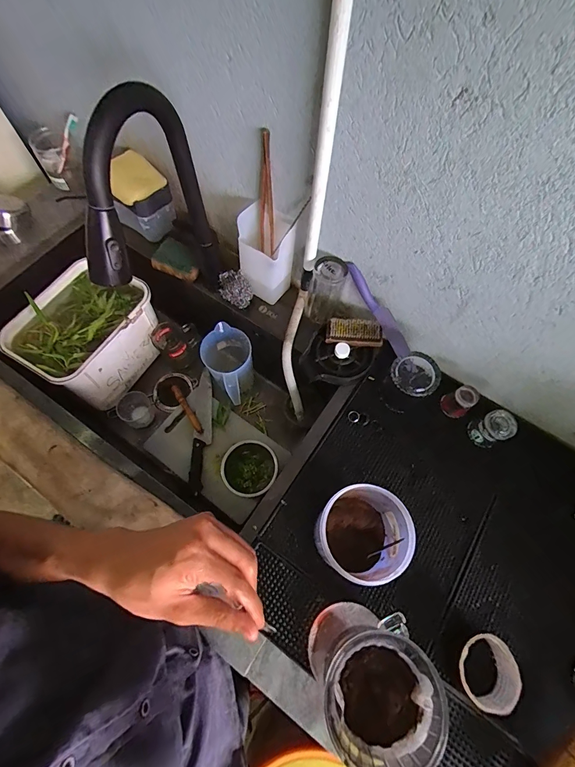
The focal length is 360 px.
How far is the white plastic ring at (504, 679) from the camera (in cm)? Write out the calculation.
Edge pixels: (490, 633), (490, 714)
Actual span across the line of sight: about 11.1 cm
Span in pixels = 714 - 633 = 81 px
Depth = focal length * actual span / span in pixels = 360 * 11.1 / 81 = 49.3 cm
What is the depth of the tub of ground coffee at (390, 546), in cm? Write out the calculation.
Edge pixels: (366, 484), (366, 587)
Actual span across the line of sight: about 14.8 cm
Span in pixels = 587 - 484 = 103 px
Depth = focal length * actual span / span in pixels = 360 * 14.8 / 103 = 51.7 cm
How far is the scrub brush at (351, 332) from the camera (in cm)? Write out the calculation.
Edge pixels: (325, 331), (382, 333)
Actual span across the line of sight: about 10.9 cm
Span in pixels = sqrt((382 - 325)^2 + (333 - 331)^2) = 57 px
Depth = focal length * actual span / span in pixels = 360 * 10.9 / 57 = 68.8 cm
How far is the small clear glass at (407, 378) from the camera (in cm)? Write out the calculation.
Edge pixels: (381, 382), (441, 382)
Actual span across the line of sight: about 10.6 cm
Span in pixels = 441 - 381 = 60 px
Depth = focal length * actual span / span in pixels = 360 * 10.6 / 60 = 63.6 cm
